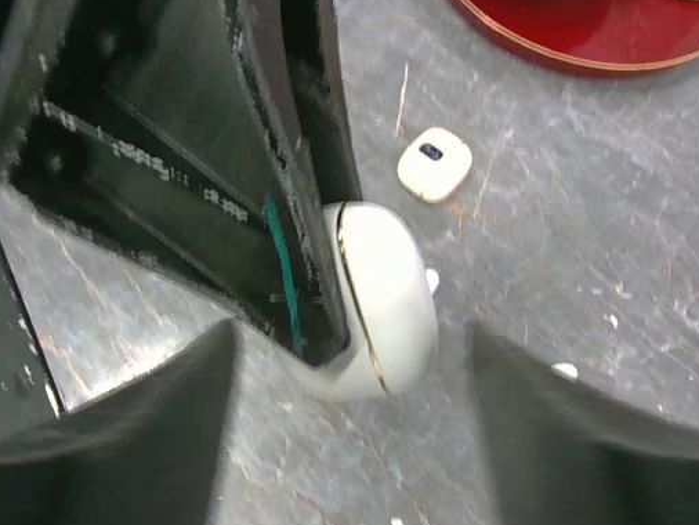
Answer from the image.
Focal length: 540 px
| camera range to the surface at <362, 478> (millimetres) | 337 |
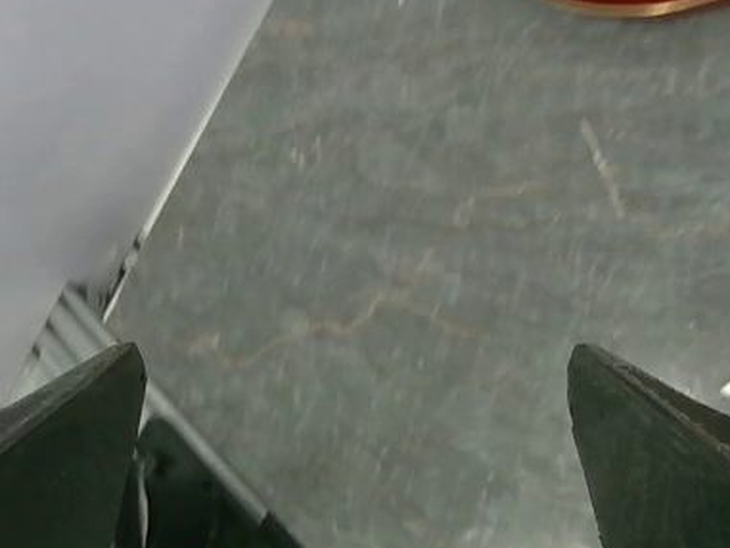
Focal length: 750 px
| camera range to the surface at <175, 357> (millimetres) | 634 |
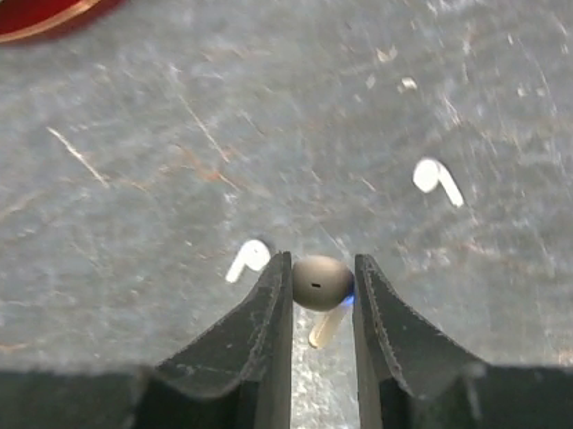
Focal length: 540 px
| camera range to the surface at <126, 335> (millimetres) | 349 |
